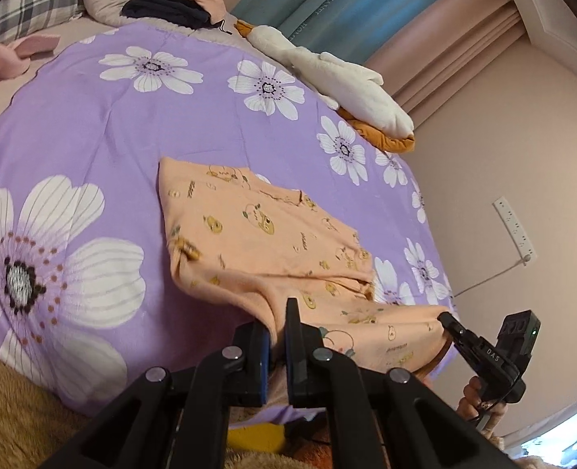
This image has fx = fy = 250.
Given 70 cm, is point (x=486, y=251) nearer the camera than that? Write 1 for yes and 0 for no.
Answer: 0
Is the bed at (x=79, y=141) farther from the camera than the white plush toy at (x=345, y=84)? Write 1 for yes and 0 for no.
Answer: 0
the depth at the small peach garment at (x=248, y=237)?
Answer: 27.9 cm
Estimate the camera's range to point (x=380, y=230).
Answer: 60.2 cm
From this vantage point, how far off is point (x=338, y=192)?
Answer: 55.8 cm
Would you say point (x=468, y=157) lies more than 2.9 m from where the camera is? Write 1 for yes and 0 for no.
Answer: 0
